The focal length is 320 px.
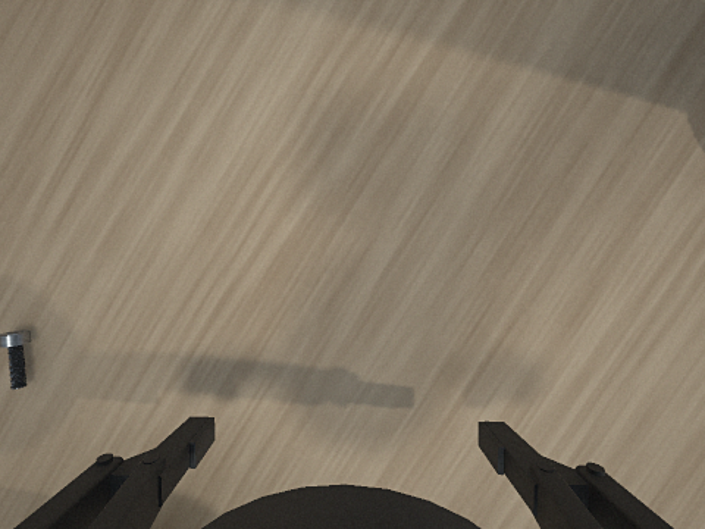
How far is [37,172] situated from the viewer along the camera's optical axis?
0.151 m

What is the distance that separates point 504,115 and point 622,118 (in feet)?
0.175

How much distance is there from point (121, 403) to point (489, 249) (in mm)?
196

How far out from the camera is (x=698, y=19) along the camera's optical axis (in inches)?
6.10

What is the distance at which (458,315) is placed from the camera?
0.157 meters

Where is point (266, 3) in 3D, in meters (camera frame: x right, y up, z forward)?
(-0.041, 0.123, 0.151)

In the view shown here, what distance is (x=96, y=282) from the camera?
154mm

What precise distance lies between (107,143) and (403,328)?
169 mm

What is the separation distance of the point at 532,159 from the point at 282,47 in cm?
12.9

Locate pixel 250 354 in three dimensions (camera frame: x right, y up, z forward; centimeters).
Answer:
(-5.0, -4.5, 15.6)

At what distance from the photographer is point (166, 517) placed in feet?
0.518

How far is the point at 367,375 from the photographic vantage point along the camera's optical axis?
0.516ft

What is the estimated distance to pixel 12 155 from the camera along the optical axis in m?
0.151

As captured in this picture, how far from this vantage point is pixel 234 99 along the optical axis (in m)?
0.152
